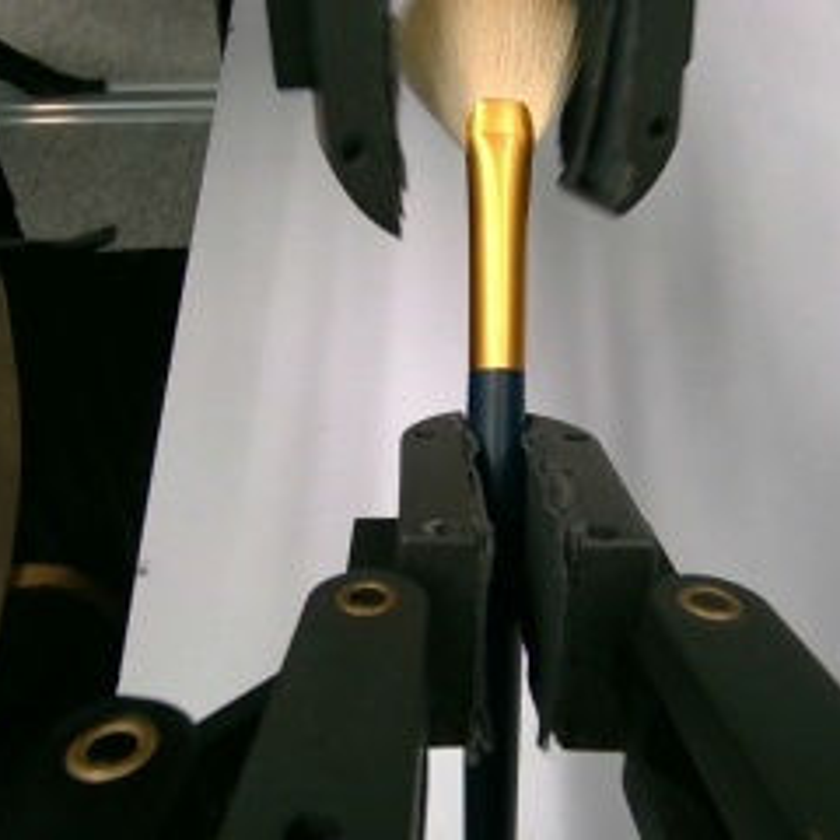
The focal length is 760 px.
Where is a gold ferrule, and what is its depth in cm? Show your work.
Location: (502, 134)
Edges: (500, 103), (500, 369)
Apparent size = 369 - 103 = 266 px
Physical size ~ 3.1 cm
Depth = focal length * physical size / apparent size = 760 * 3.1 / 266 = 8.9 cm
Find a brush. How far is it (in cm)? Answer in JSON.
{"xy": [484, 47], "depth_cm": 8.7}
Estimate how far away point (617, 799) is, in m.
0.161
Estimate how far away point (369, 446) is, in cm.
20.1
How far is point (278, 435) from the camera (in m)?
0.204
